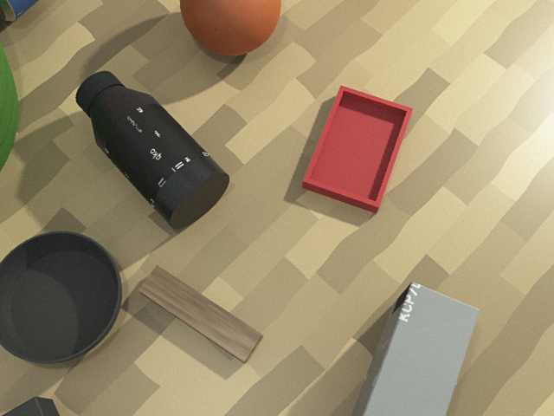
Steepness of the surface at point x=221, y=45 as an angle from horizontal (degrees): 88
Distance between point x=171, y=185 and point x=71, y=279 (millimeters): 88
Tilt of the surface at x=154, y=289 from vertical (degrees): 90
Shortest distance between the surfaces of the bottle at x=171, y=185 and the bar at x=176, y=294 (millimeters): 24
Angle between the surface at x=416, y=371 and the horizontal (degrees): 0
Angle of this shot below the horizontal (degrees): 69
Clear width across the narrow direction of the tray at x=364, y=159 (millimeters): 44
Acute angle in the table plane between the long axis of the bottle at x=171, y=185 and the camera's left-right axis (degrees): 47
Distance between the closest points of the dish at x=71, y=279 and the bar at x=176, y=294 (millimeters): 9
